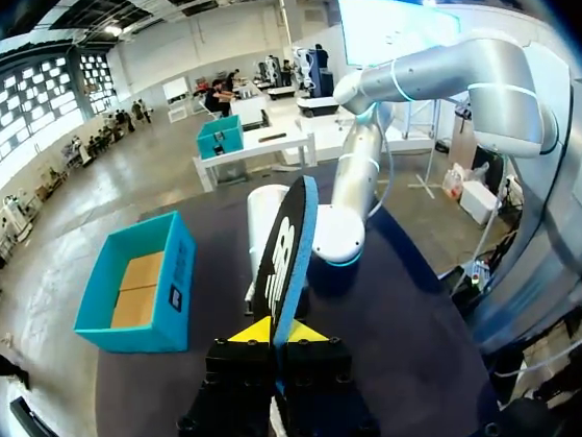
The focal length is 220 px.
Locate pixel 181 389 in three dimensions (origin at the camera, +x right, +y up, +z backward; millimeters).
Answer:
(-234, -367, -326)

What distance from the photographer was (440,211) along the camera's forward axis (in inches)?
69.06

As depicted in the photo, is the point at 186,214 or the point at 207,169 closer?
the point at 186,214

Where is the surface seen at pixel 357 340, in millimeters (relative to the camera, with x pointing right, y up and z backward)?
(143, -251, -394)

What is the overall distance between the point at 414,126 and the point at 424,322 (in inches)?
130.41

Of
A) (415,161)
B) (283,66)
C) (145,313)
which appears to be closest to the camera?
(145,313)

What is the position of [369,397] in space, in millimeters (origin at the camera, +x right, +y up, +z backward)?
(156, -334, -295)

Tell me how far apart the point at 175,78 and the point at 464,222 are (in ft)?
25.845

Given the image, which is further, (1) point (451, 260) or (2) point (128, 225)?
(2) point (128, 225)

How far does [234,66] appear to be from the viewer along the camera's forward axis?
548.5cm

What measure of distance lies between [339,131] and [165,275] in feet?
10.080

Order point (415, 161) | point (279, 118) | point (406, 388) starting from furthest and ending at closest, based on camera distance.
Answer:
point (279, 118)
point (415, 161)
point (406, 388)

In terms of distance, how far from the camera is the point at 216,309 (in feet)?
1.596

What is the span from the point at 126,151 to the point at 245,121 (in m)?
4.035

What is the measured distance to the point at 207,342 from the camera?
16.47 inches

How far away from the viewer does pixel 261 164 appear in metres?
2.470

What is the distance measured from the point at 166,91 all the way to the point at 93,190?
13.053 feet

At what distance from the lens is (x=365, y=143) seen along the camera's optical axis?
47.2 cm

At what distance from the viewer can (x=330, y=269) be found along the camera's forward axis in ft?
1.781

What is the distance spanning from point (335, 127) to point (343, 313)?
315.8 centimetres

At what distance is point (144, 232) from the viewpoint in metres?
0.595

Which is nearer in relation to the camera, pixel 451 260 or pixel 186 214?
pixel 186 214

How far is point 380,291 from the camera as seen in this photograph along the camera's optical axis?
1.558 ft
